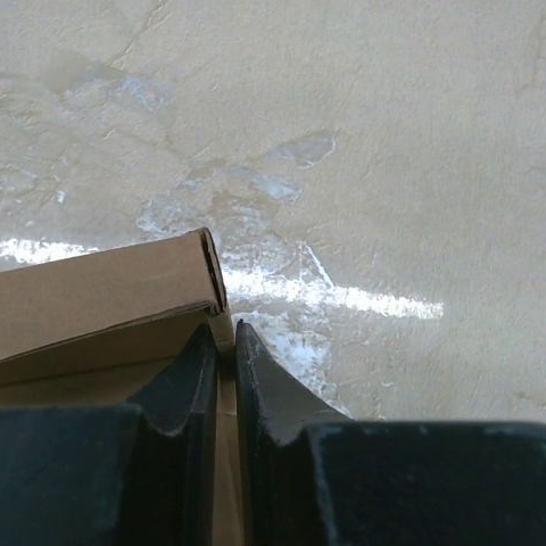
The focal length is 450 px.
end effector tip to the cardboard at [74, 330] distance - 5.7 cm
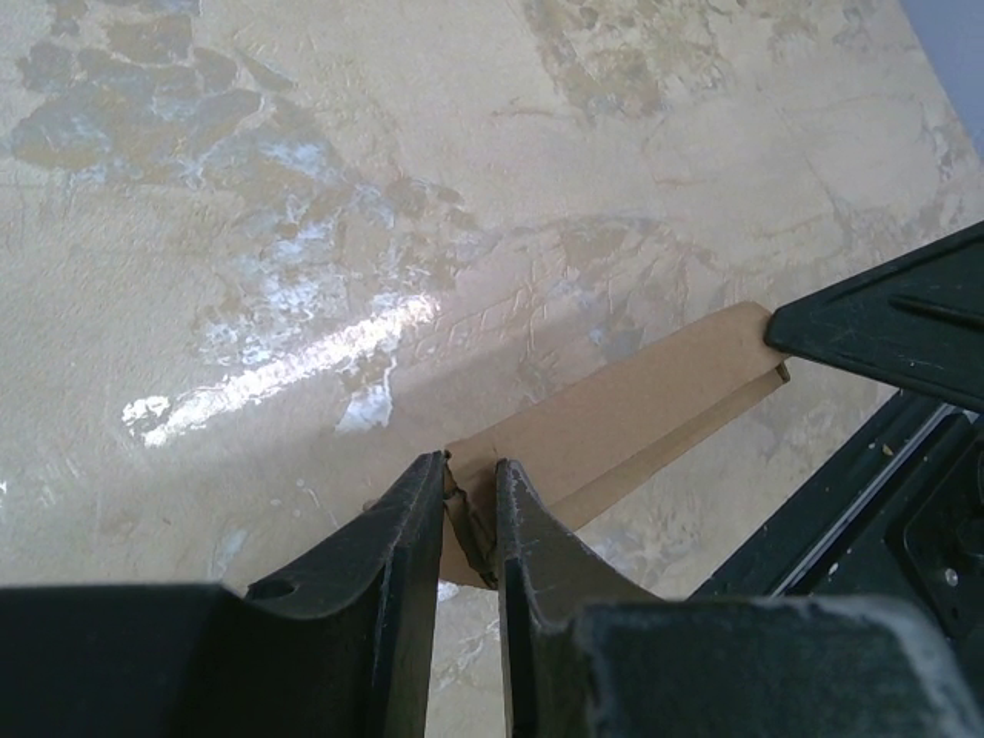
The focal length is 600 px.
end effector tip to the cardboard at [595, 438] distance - 3.7 cm
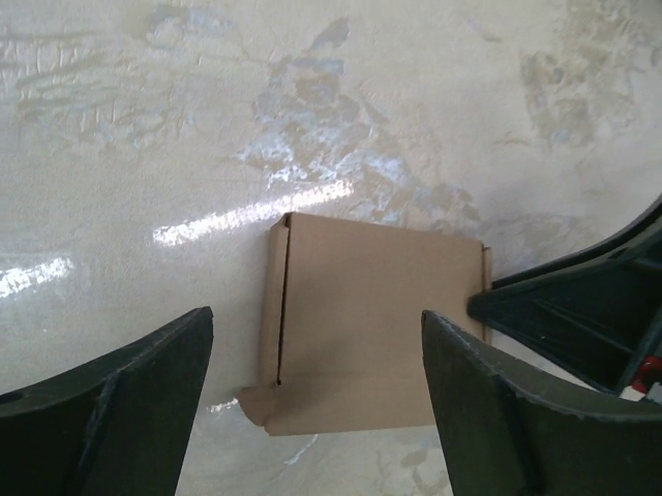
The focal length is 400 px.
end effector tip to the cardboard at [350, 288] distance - 6.0 cm
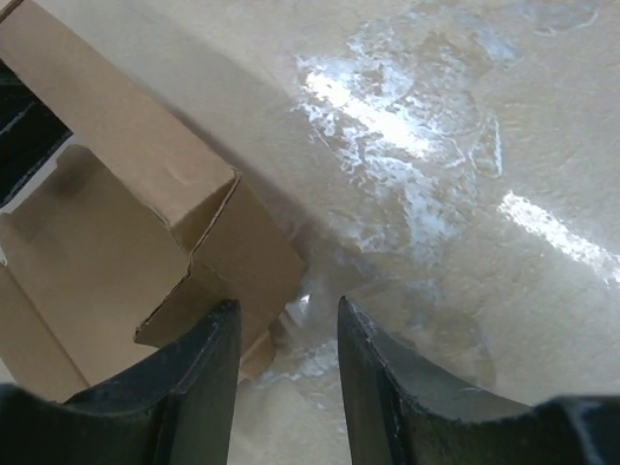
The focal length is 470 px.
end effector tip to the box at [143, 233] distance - 11.4 cm
